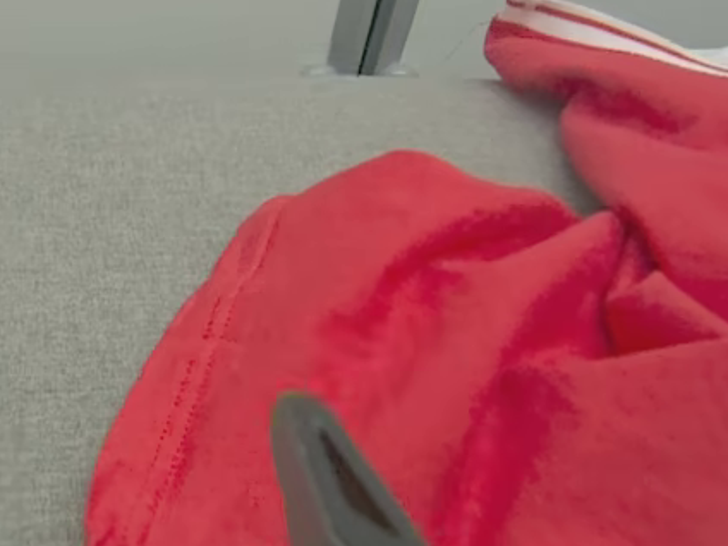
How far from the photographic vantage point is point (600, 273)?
25.7cm

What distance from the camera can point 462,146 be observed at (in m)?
0.36

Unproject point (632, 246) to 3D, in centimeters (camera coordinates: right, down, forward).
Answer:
(7.4, -0.7, 26.8)

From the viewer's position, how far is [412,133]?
0.36 metres

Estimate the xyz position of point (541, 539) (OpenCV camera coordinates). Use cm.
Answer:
(3.7, 5.7, 18.9)

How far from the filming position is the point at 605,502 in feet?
0.63

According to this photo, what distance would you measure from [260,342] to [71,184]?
11.0 cm

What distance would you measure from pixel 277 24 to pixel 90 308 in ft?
1.64

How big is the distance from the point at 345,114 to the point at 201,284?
0.477ft

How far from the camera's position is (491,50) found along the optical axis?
0.47 meters

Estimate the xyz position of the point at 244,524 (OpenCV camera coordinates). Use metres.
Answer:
(-0.025, 0.055, 0.182)

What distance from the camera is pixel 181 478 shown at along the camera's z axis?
187 mm

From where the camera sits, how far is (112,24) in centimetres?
64.8

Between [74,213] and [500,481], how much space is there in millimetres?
156

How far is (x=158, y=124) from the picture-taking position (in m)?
0.33

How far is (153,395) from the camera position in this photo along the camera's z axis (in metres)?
0.20

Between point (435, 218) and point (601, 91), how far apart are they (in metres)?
0.16

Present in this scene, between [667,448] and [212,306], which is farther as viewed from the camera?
[212,306]

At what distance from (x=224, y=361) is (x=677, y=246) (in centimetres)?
12.5
